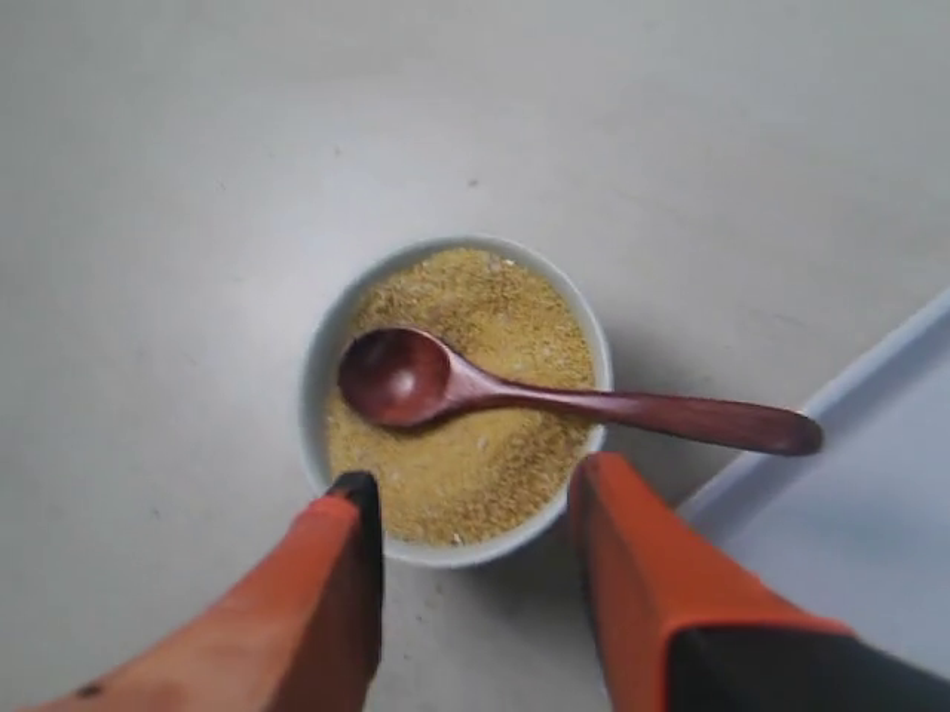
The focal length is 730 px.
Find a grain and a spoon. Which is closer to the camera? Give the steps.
Grain: pixel (506, 318), depth ~ 28.1 cm
Spoon: pixel (594, 402), depth ~ 24.4 cm
Comparison: 24.4 < 28.1
Answer: spoon
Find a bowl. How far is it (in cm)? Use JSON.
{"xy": [318, 371], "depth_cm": 29.0}
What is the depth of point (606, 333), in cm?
31.4
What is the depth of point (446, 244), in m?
0.290
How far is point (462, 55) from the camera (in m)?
0.386
